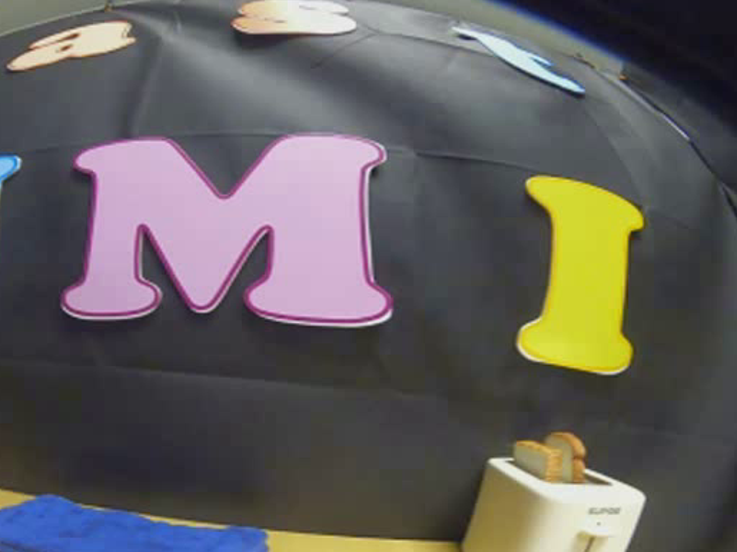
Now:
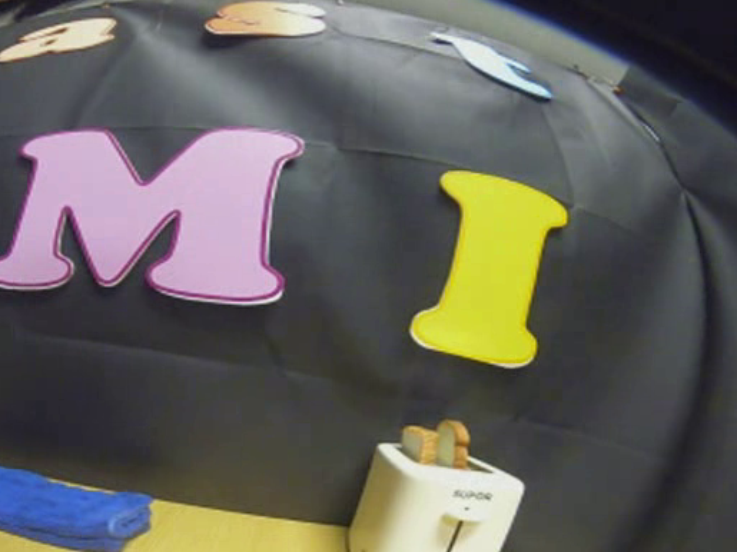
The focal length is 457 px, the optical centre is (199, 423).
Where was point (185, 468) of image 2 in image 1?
[297, 497]
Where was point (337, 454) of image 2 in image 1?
[449, 472]
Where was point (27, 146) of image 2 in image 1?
[81, 159]
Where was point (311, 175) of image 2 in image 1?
[398, 183]
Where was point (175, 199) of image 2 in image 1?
[262, 213]
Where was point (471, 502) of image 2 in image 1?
[603, 518]
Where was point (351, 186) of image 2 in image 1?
[440, 194]
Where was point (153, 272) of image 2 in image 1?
[252, 295]
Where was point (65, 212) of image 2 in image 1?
[140, 231]
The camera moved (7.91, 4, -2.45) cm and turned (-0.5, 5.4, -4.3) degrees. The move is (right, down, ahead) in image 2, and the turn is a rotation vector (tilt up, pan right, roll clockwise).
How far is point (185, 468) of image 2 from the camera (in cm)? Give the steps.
Match in image 1: (297, 497)
Lens distortion: too large to triangulate
Depth by eye ≈ 58.4 cm
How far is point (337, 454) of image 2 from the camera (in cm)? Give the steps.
Match in image 1: (449, 472)
Lens distortion: too large to triangulate
Depth by eye ≈ 53.5 cm
